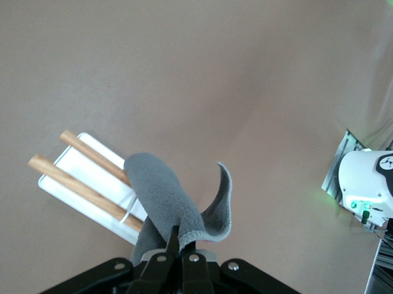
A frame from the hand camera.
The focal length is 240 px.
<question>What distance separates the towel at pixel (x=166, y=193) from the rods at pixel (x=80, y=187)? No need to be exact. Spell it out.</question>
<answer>thirteen centimetres</answer>
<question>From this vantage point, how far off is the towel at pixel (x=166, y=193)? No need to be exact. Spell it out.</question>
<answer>nineteen centimetres</answer>
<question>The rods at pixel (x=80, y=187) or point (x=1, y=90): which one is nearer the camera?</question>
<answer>the rods at pixel (x=80, y=187)</answer>
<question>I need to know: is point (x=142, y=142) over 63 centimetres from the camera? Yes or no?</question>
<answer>no</answer>
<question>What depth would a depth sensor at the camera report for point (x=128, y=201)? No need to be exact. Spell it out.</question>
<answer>forty-one centimetres</answer>
